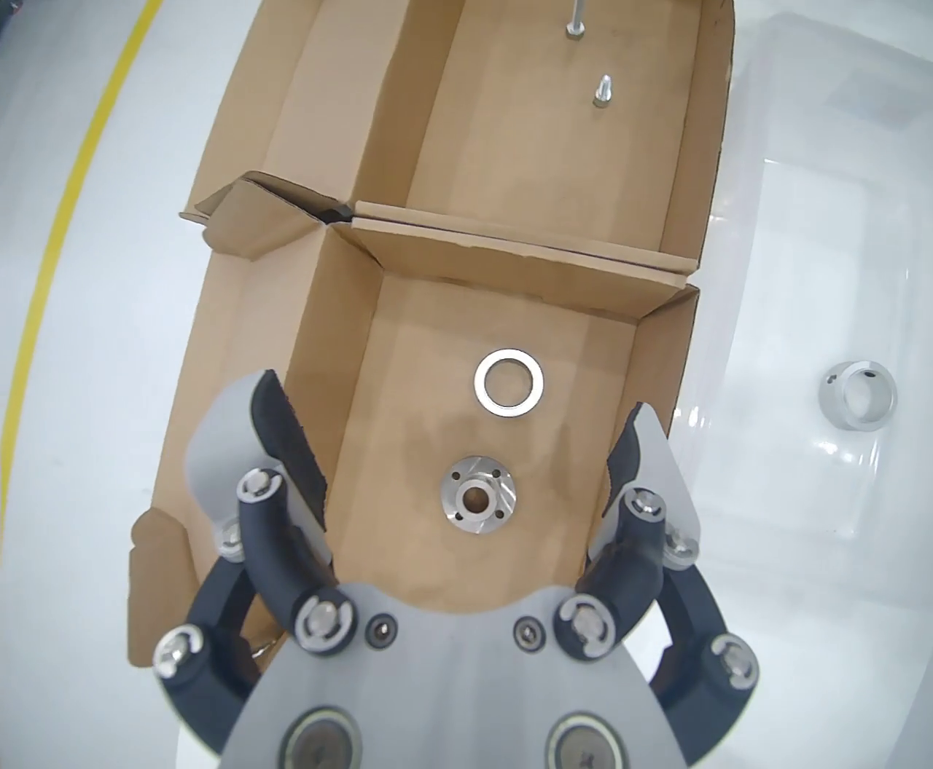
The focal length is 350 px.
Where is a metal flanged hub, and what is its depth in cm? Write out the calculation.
Position in the image: (477, 489)
Edges: (478, 456), (478, 533)
Apparent size = 533 - 456 = 77 px
Actual size ≈ 5.6 cm
Depth = focal length · actual size / apparent size = 350 · 5.6 / 77 = 25.5 cm
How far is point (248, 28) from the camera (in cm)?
115.3
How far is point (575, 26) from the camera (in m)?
0.26
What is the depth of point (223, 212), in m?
0.27
